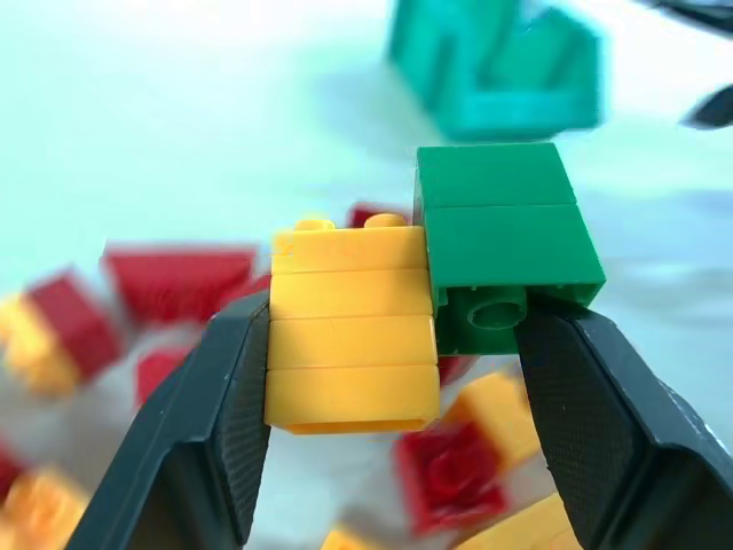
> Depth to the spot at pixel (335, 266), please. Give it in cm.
10.2 cm
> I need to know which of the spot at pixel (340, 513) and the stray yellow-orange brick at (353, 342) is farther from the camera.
the spot at pixel (340, 513)
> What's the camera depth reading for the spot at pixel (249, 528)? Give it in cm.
7.1 cm
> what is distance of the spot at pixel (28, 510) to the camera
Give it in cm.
12.7 cm
